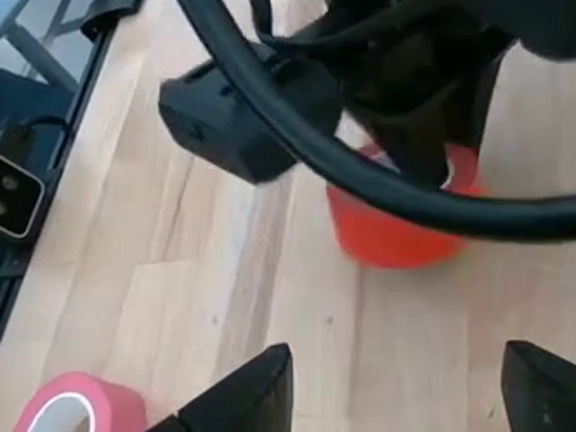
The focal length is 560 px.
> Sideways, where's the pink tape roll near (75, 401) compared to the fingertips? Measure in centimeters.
Left: 13.6 cm
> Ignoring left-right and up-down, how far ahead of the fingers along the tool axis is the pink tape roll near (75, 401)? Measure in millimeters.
129 mm
